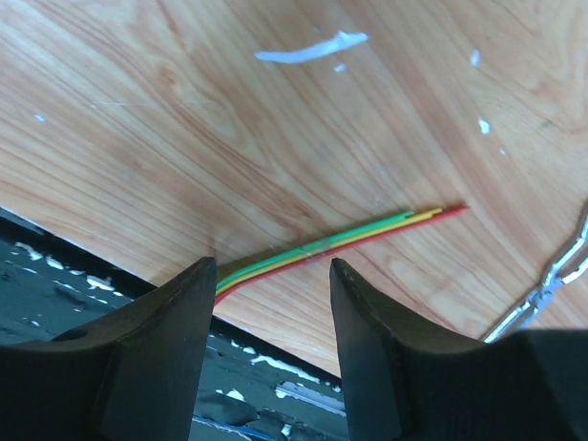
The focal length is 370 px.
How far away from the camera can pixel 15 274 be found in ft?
0.469

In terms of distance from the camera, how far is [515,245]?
178 mm

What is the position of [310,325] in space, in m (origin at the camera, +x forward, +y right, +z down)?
(0.188, 0.008, 0.053)

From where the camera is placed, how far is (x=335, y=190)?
5.65 inches

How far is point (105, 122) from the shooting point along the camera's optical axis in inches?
4.54

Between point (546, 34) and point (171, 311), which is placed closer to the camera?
point (171, 311)

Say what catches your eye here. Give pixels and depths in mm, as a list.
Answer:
- tabletop [225,118]: 121 mm

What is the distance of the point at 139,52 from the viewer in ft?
0.347

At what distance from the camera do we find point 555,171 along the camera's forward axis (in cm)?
15.5

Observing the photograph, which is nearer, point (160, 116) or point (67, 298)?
point (160, 116)

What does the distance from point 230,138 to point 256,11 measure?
39 mm

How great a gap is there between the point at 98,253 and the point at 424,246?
0.451 feet

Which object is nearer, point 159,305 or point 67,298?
point 159,305

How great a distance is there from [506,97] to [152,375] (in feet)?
0.467

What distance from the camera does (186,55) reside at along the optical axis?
108 millimetres

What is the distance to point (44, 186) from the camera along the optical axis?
0.124 m

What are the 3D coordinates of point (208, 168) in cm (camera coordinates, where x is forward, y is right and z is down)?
(13.0, -3.0, -1.8)
